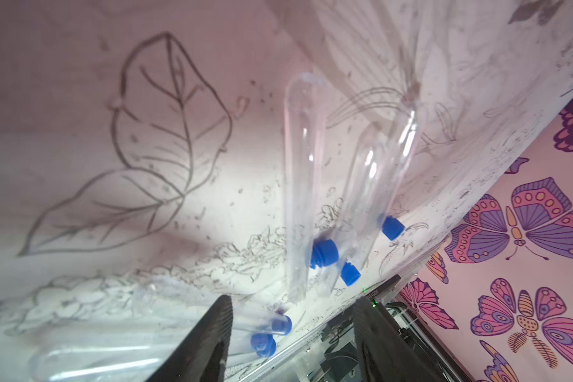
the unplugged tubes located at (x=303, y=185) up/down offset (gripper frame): up by 4 cm
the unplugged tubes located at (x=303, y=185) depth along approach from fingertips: 3 cm
